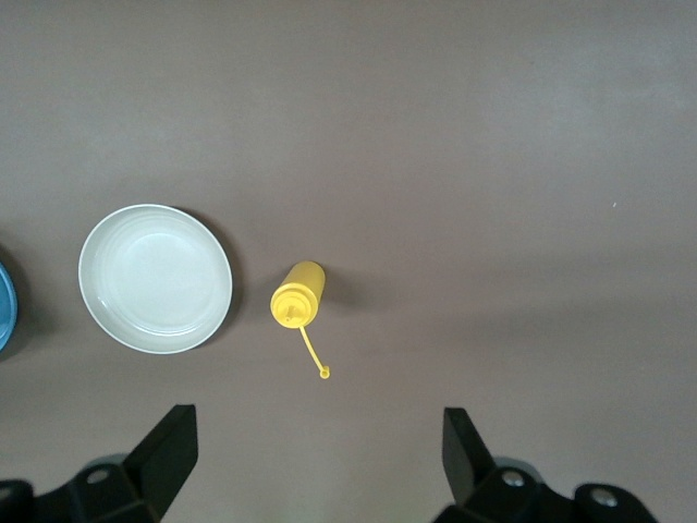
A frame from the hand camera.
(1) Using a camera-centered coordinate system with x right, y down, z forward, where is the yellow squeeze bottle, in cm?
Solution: (-5.4, 3.5, 41.6)
